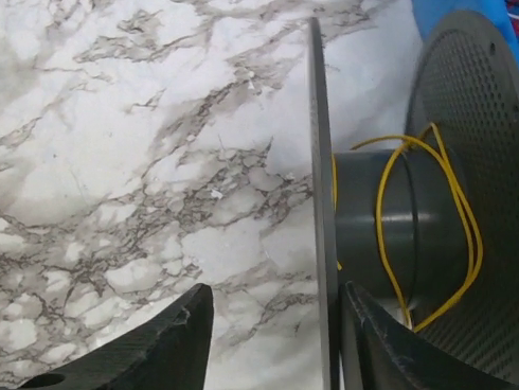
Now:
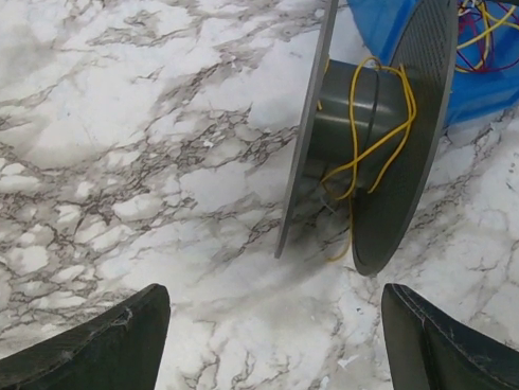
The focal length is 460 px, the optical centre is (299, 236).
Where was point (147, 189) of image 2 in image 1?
[144, 252]
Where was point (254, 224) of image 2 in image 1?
[268, 300]
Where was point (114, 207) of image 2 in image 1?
[107, 274]
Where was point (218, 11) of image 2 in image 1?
[235, 6]
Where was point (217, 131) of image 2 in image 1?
[228, 178]
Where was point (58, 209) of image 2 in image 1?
[46, 275]
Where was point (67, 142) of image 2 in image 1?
[54, 192]
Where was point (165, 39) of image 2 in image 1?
[167, 51]
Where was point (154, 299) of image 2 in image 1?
on the gripper
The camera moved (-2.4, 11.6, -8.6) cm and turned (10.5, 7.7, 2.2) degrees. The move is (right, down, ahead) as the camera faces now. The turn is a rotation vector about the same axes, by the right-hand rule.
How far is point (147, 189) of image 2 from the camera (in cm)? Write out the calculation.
Match in image 1: (144, 252)
Lens distortion: small
Corrected for the turn = (144, 252) rotated by (-10.5, -7.7, -2.2) degrees = (69, 349)
Disparity in y = 349 - 189 = 160 px
Pixels from centre = 349 - 236 = 113 px
Depth = (focal length × move down - pixels from centre × move ahead) / disparity = (460 × 11.6 - 113 × (-8.6)) / 160 = (5336 - (-971.8)) / 160 = 6307.8 / 160 = 39.4 cm
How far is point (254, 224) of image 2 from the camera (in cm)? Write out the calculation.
Match in image 1: (268, 300)
Lens distortion: small
Corrected for the turn = (268, 300) rotated by (-10.5, -7.7, -2.2) degrees = (206, 394)
Disparity in y = 394 - 224 = 170 px
Pixels from centre = 394 - 236 = 158 px
Depth = (focal length × move down - pixels from centre × move ahead) / disparity = (460 × 11.6 - 158 × (-8.6)) / 170 = (5336 - (-1358.8)) / 170 = 6694.8 / 170 = 39.4 cm
